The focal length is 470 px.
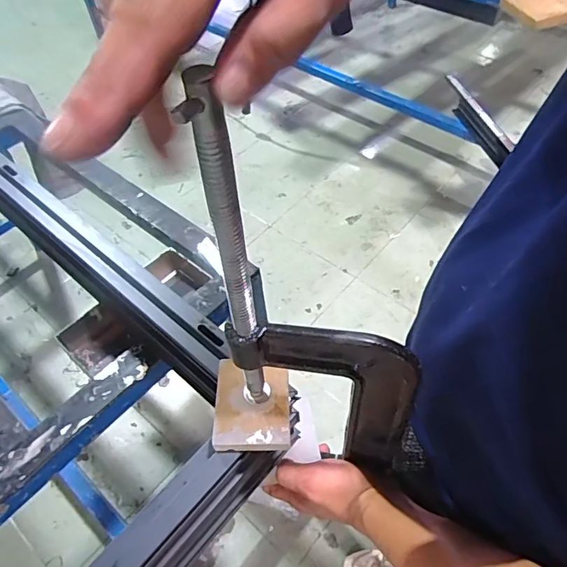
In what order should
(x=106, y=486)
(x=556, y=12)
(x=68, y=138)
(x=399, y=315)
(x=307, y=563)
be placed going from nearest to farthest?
(x=68, y=138)
(x=556, y=12)
(x=307, y=563)
(x=106, y=486)
(x=399, y=315)

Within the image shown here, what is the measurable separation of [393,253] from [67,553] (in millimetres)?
1306

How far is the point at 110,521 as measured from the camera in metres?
1.00

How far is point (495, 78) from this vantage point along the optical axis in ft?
7.32

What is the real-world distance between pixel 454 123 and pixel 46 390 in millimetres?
1688

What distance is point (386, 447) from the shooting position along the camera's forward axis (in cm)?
42.8

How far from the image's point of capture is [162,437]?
4.410ft

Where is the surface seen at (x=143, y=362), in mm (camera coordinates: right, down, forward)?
(-170, 96, 571)

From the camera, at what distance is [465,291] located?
0.987 ft

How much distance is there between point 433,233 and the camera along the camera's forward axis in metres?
1.71

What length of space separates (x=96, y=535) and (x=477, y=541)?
1.12 meters

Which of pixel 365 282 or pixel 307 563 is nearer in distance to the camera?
pixel 307 563

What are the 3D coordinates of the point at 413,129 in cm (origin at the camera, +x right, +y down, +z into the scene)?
(57.5, -68.3, 208.5)

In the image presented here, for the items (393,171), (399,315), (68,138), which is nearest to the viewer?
(68,138)

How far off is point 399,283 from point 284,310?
0.40 metres

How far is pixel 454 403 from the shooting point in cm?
32.2

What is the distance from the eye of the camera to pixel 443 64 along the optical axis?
2.52 meters

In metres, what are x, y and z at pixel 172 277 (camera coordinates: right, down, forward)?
(-0.170, -0.009, 0.723)

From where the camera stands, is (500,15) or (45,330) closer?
(500,15)

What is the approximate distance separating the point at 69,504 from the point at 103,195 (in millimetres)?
865

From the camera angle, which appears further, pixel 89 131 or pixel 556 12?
pixel 556 12

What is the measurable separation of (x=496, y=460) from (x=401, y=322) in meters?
1.21

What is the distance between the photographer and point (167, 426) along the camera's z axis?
135.5 cm
